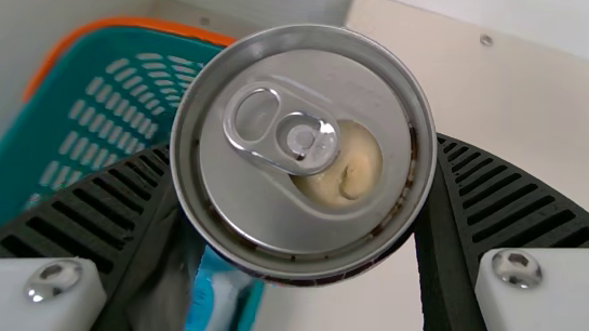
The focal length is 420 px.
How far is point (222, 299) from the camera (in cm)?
46.3
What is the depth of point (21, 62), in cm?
46.8
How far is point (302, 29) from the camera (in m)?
0.111
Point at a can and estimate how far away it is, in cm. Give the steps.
Location: (304, 144)
Edges: (171, 155), (436, 155)
Apparent size = 436 - 171 = 265 px
True size ≈ 6.3 cm
Distance = focal length × true size / apparent size = 420 × 6.3 / 265 = 10.0 cm
